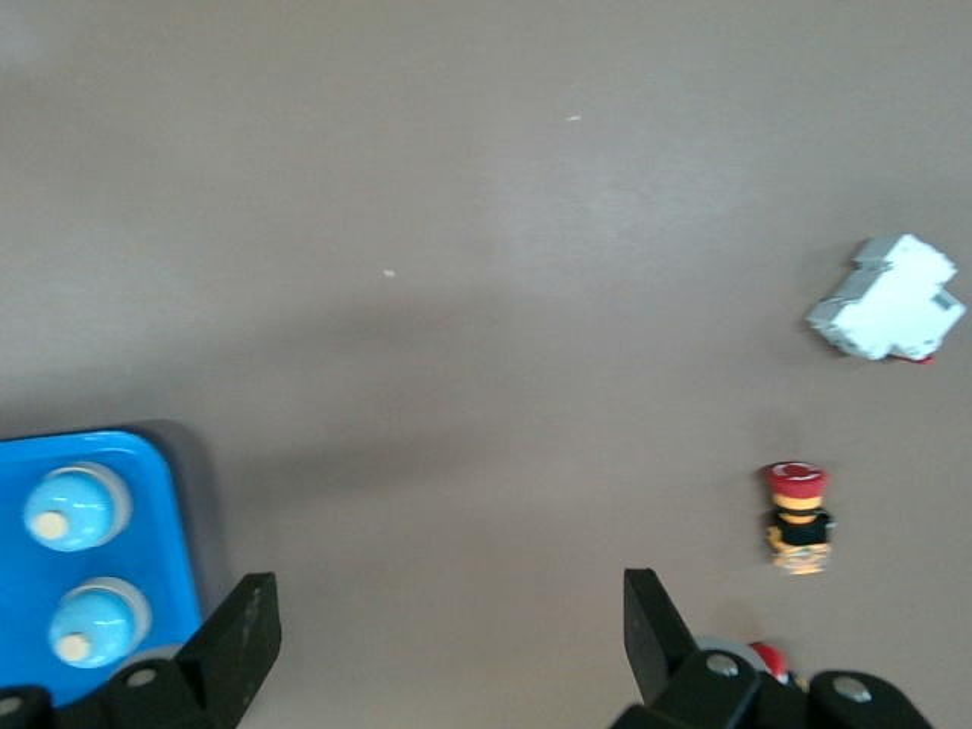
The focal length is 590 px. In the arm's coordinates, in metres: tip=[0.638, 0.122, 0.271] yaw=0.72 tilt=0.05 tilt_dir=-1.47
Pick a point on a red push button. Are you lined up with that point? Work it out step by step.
Red push button: at (799, 515)
Going straight down, the gripper lands at: (480, 390)
Gap right in the picture ≈ 0.229 m
Gap up in the picture ≈ -0.091 m
Picture right, in the arm's axes = (cos(yaw), sin(yaw)) = (cos(0.72), sin(0.72)) = (0.752, 0.659)
Picture up, in the arm's axes = (-sin(yaw), cos(yaw)) = (-0.659, 0.752)
Move = gap right × picture right + gap up × picture up = 0.229 × (0.752, 0.659) + (-0.091) × (-0.659, 0.752) = (0.232, 0.082) m
Target = tip + move = (0.638, 0.122) + (0.232, 0.082) = (0.870, 0.204) m
Length of the move = √(0.232² + 0.082²) = 0.246 m
Lined up (within 0.02 m)? 0.246 ≥ 0.02, so no
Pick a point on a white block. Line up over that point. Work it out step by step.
White block: at (889, 296)
Going straight down, the gripper lands at: (480, 390)
Gap right in the picture ≈ 0.275 m
Gap up in the picture ≈ 0.066 m
Picture right, in the arm's axes = (cos(yaw), sin(yaw)) = (cos(0.72), sin(0.72)) = (0.752, 0.659)
Picture up, in the arm's axes = (-sin(yaw), cos(yaw)) = (-0.659, 0.752)
Move = gap right × picture right + gap up × picture up = 0.275 × (0.752, 0.659) + 0.066 × (-0.659, 0.752) = (0.163, 0.231) m
Target = tip + move = (0.638, 0.122) + (0.163, 0.231) = (0.801, 0.353) m
Length of the move = √(0.163² + 0.231²) = 0.283 m
Already lined up (within 0.02 m)? 0.283 ≥ 0.02, so no
